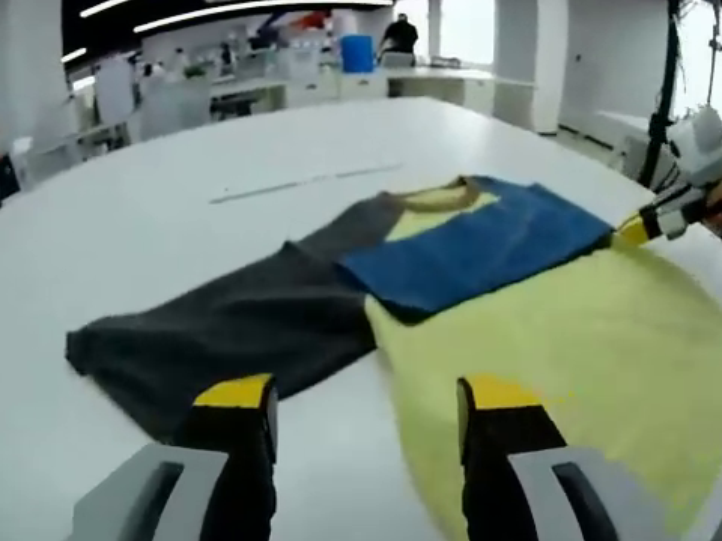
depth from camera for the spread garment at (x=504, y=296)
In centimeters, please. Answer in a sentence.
The z-distance from the camera to the spread garment at (x=504, y=296) is 23.2 centimeters.

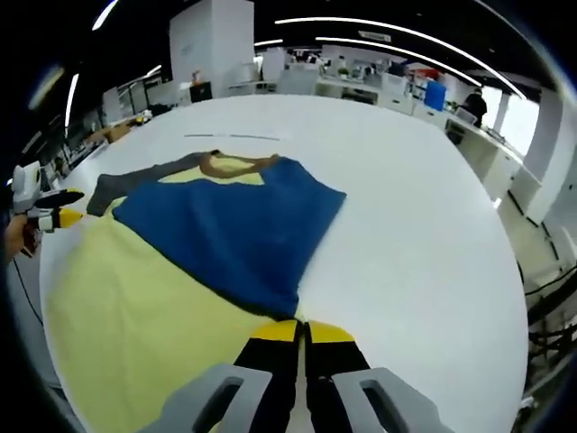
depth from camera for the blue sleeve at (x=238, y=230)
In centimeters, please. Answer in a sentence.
The z-distance from the camera to the blue sleeve at (x=238, y=230) is 16.8 centimeters.

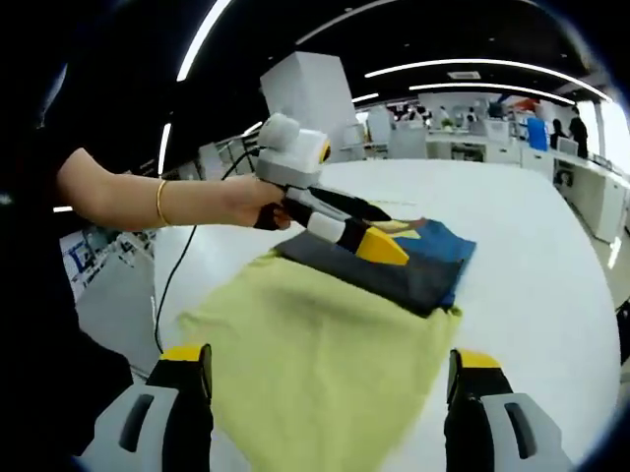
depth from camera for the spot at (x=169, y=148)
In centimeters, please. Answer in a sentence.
The z-distance from the camera to the spot at (x=169, y=148) is 378.7 centimeters.

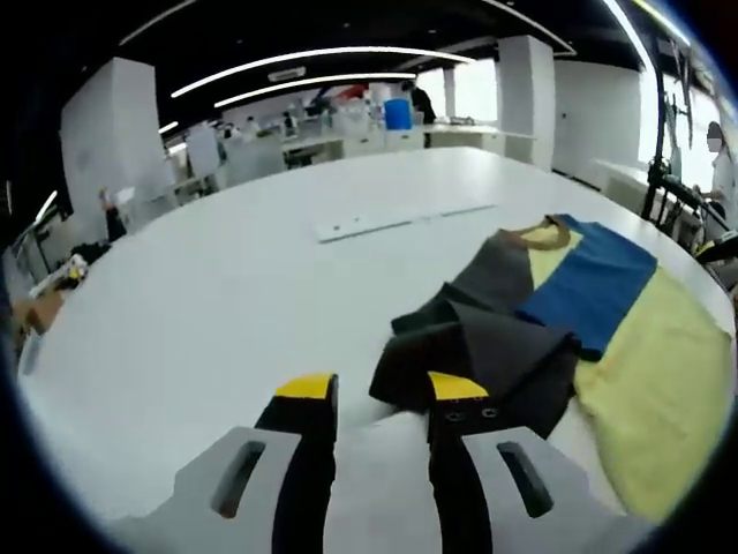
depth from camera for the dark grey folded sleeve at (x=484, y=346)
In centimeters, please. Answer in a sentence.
The z-distance from the camera to the dark grey folded sleeve at (x=484, y=346) is 13.3 centimeters.

